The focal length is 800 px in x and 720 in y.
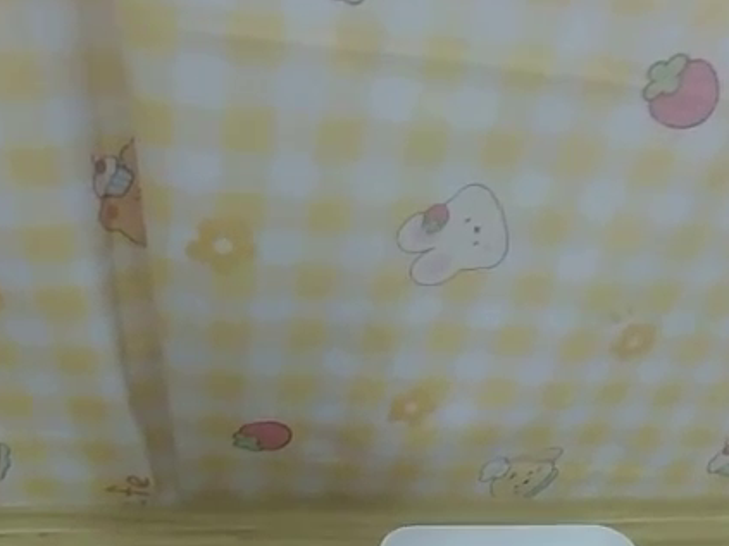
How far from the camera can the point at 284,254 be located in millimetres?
456

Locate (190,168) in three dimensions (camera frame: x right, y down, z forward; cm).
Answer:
(-8.5, -5.5, 41.7)

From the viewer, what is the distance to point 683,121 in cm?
46.8

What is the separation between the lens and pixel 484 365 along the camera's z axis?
0.537 metres

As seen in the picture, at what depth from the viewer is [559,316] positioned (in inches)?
20.72

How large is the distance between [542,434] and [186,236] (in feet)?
1.013

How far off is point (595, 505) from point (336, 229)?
36.9cm

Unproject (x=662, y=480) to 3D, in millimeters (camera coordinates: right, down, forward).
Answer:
(248, 189, 635)

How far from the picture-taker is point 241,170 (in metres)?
0.425

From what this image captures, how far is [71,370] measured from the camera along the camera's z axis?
509 mm

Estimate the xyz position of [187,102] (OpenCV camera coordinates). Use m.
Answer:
(-0.081, -0.085, 0.399)

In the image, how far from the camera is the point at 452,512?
2.017 feet

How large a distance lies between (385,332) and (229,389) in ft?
0.350

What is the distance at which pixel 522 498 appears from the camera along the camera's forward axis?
2.040 feet

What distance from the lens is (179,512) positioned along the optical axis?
58.4cm
